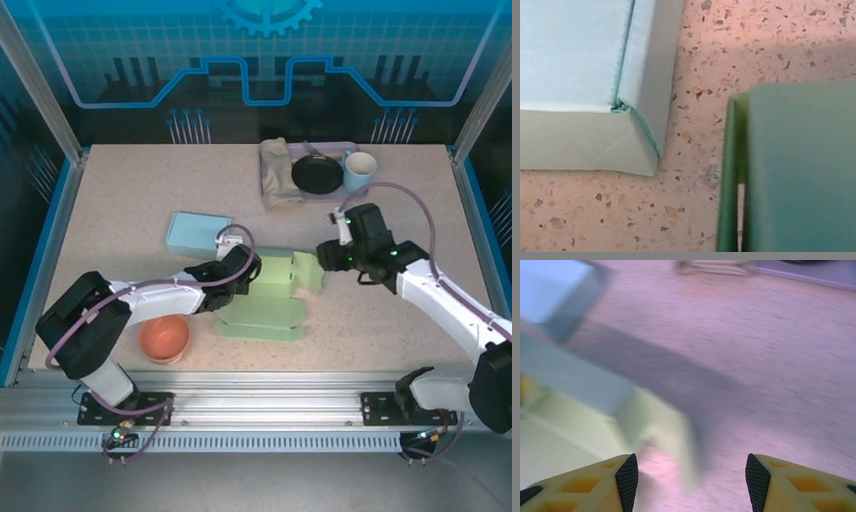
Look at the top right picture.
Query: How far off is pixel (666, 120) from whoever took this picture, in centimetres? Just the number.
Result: 15.7
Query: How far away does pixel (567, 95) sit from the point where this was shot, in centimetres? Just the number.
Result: 12.2
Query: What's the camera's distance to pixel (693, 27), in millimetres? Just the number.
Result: 176
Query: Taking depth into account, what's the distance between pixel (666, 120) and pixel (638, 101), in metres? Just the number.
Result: 0.038
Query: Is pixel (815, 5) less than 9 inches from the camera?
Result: yep
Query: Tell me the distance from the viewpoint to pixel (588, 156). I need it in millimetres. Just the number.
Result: 144
